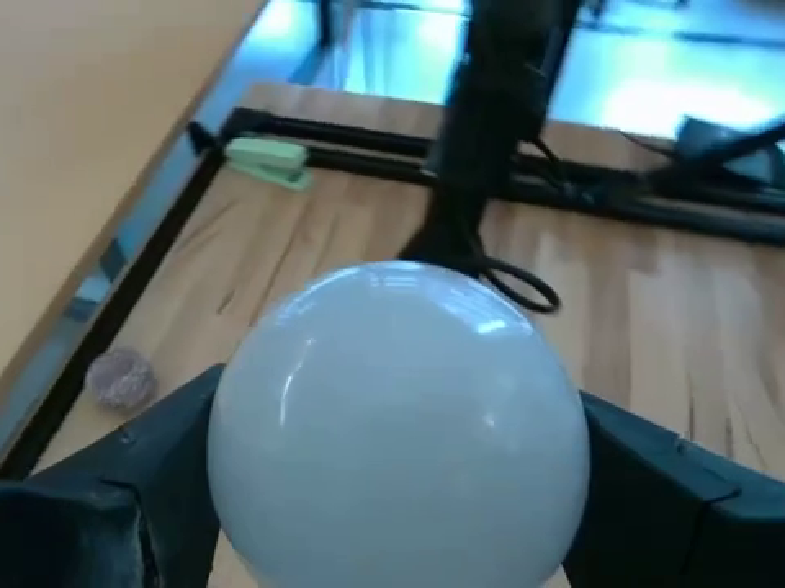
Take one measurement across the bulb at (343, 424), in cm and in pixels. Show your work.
True span ~ 5.6 cm
Endpoints: (210, 424), (586, 424)
Apparent span = 586 - 210 = 376 px
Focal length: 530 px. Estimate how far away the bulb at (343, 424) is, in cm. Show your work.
Depth = focal length * true span / apparent span = 530 * 5.6 / 376 = 7.9 cm
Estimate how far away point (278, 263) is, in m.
0.58
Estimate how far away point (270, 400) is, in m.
0.07
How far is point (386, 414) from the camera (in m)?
0.07
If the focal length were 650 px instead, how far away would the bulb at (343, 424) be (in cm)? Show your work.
Depth = focal length * true span / apparent span = 650 * 5.6 / 376 = 9.7 cm
